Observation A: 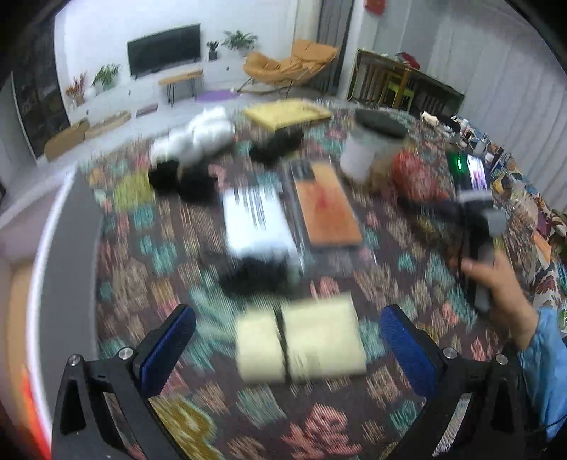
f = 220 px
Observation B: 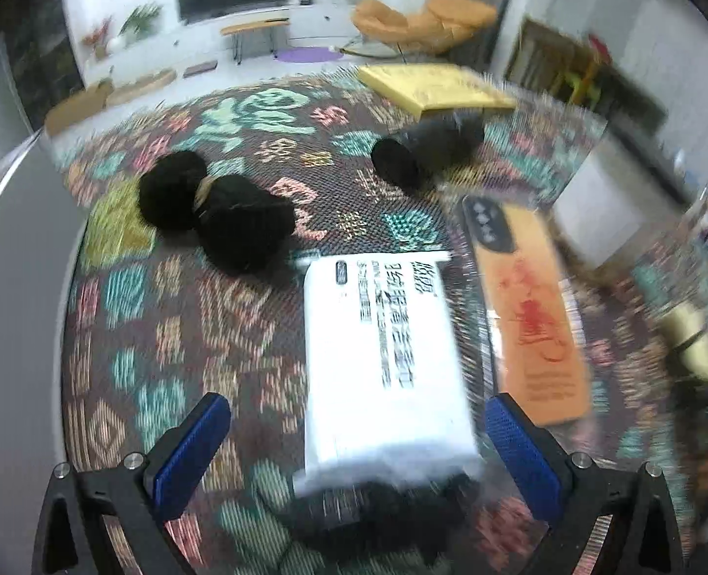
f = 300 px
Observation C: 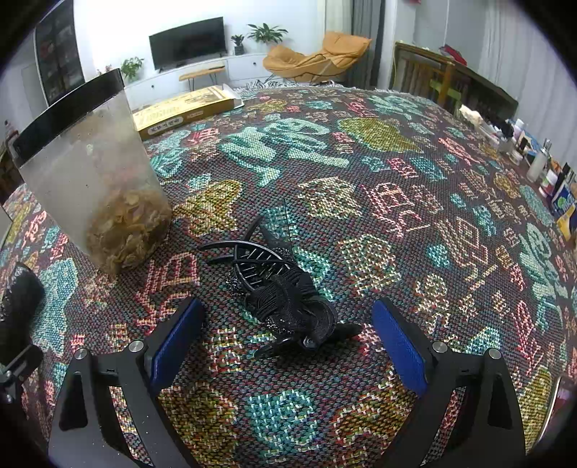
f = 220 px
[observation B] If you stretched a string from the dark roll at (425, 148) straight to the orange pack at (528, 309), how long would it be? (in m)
roughly 0.129 meters
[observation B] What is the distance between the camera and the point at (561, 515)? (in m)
roughly 0.042 meters
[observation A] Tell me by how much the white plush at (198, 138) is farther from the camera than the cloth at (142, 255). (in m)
roughly 0.080 meters
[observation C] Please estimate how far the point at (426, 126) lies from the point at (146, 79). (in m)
roughly 2.861 meters
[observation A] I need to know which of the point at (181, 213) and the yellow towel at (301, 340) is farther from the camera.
the point at (181, 213)
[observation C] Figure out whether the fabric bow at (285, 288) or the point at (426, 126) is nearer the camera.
the fabric bow at (285, 288)
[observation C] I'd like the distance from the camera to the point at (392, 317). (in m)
roughly 0.085 meters
